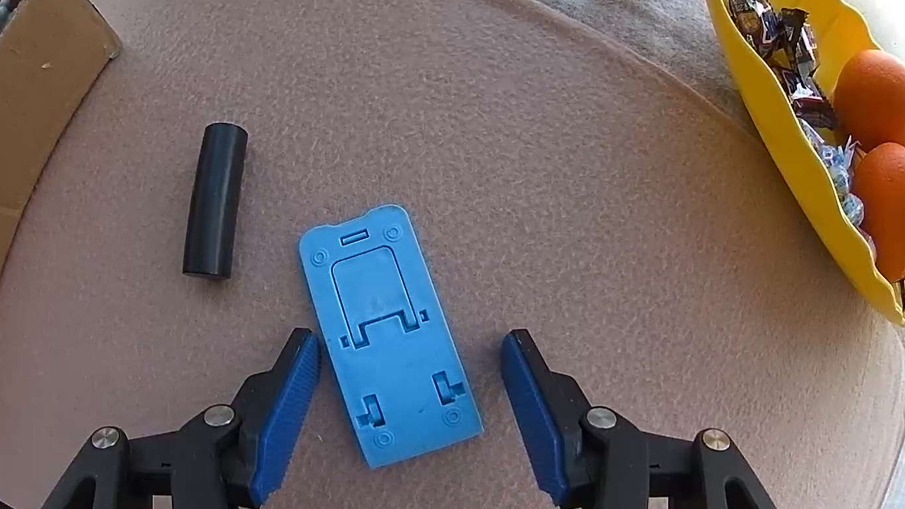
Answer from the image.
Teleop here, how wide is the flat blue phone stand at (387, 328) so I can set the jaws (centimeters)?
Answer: 3.7 centimeters
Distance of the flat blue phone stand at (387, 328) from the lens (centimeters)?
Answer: I'd estimate 11.7 centimeters.
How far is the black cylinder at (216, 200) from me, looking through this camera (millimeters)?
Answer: Close to 121 millimeters.
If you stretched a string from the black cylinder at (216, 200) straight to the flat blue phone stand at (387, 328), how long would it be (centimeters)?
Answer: 6.8 centimeters or so.
